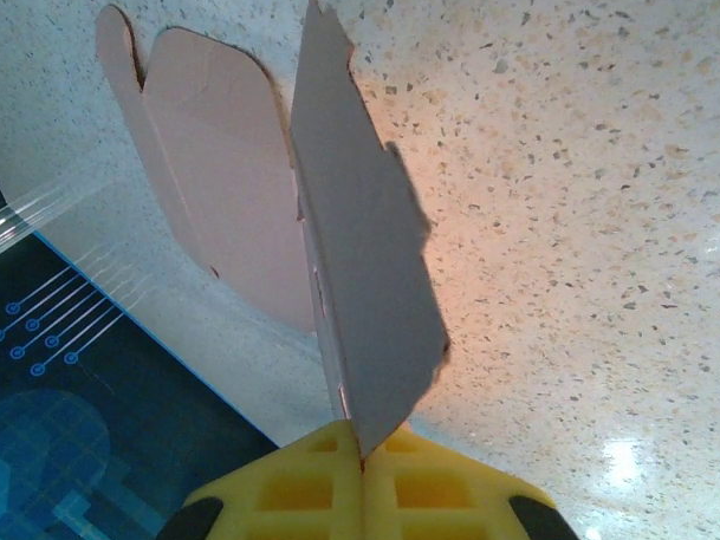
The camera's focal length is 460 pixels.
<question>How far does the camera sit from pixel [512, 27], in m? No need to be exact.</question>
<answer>In this image, the depth of pixel [512, 27] is roughly 0.13 m.</answer>
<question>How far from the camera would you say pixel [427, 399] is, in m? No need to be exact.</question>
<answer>Along the camera's viewing axis, pixel [427, 399] is 0.30 m out.</answer>
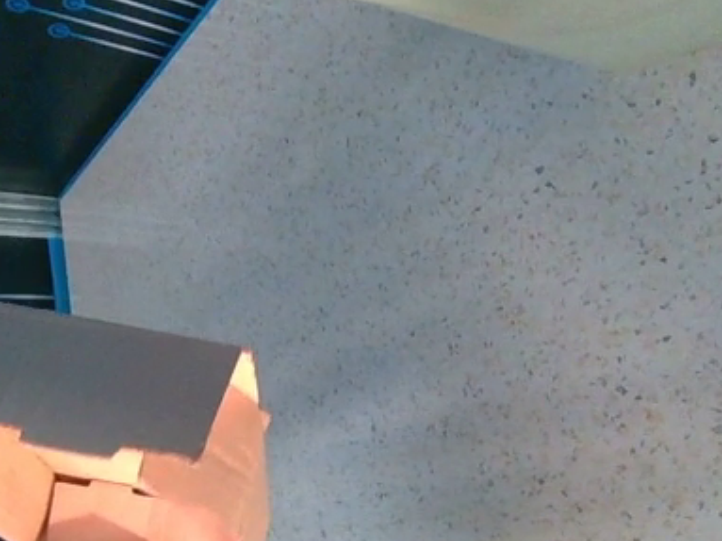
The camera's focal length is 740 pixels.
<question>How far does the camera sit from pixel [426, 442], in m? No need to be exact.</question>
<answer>In this image, the depth of pixel [426, 442] is roughly 0.40 m.</answer>
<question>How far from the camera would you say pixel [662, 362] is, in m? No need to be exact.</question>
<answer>Along the camera's viewing axis, pixel [662, 362] is 0.31 m out.</answer>
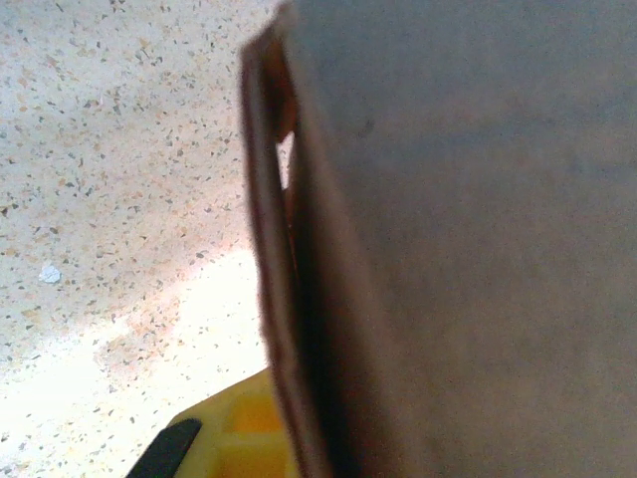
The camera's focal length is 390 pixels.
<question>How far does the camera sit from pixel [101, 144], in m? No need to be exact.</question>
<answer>In this image, the depth of pixel [101, 144] is roughly 0.18 m.</answer>
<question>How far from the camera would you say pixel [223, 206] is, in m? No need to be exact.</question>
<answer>Along the camera's viewing axis, pixel [223, 206] is 0.23 m out.</answer>
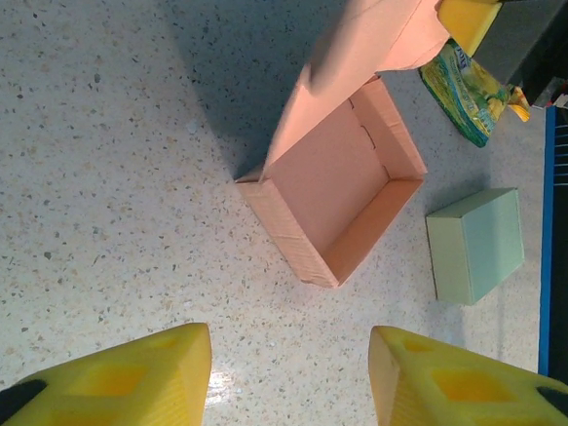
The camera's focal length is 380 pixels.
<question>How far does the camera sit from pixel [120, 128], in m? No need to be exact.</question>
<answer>In this image, the depth of pixel [120, 128] is roughly 0.23 m.</answer>
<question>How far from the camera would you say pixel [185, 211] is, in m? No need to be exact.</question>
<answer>Along the camera's viewing axis, pixel [185, 211] is 0.26 m out.</answer>
